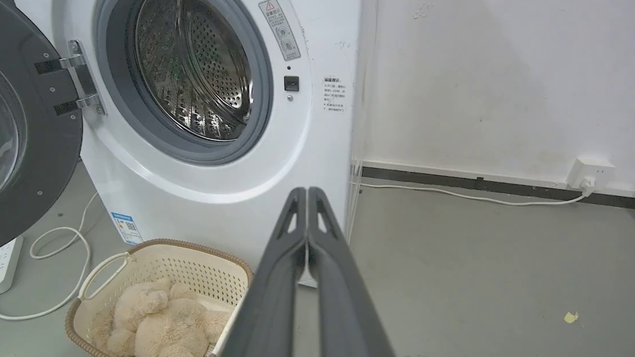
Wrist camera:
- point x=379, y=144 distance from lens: 99.6 cm
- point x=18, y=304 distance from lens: 60.7 cm
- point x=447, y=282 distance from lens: 69.4 cm
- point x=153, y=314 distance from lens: 48.4 cm
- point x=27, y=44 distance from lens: 40.2 cm
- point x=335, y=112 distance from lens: 40.4 cm
